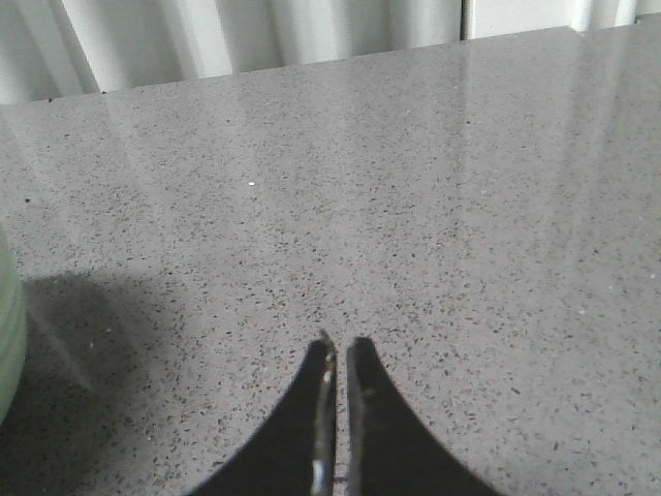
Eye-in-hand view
**Question:** If I'm looking through this camera, how far away is the spot at pixel [573, 100]?
**Answer:** 0.447 m.

**Question:** The spot at pixel [268, 299] closer than 0.61 m to the lens? Reply YES or NO.
**Answer:** YES.

**Question:** I need the depth offset of the spot at pixel [129, 235] relative to the spot at pixel [317, 318], please.
**Answer:** 0.085 m.

**Question:** How far is the spot at pixel [406, 374] from where the picture was taken?
**Answer:** 0.245 m.

